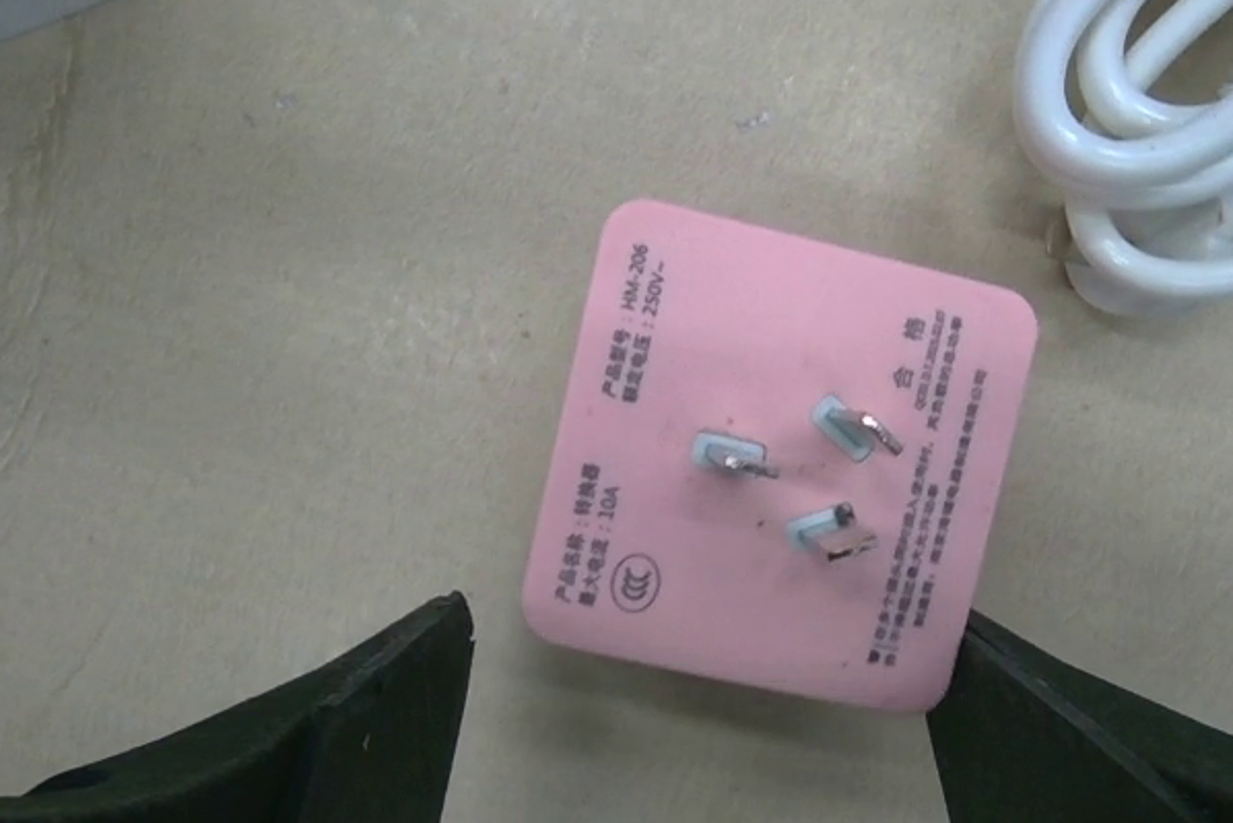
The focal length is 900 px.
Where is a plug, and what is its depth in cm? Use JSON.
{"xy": [801, 374], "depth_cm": 11.7}
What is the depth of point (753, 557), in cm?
11.9
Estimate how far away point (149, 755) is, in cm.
8.7
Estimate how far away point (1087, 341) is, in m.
0.178
